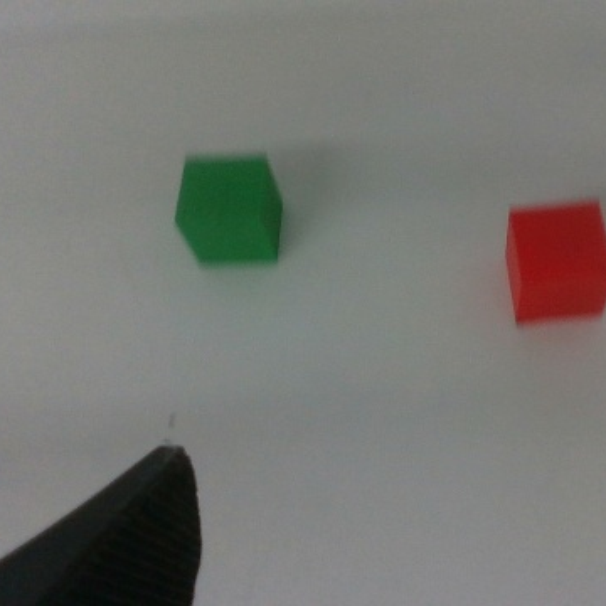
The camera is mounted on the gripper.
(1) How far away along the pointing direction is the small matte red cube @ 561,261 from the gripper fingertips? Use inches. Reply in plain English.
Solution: I'd say 11.4in.
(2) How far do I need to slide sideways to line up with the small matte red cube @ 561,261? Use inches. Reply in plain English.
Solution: 3.4in right, approximately.
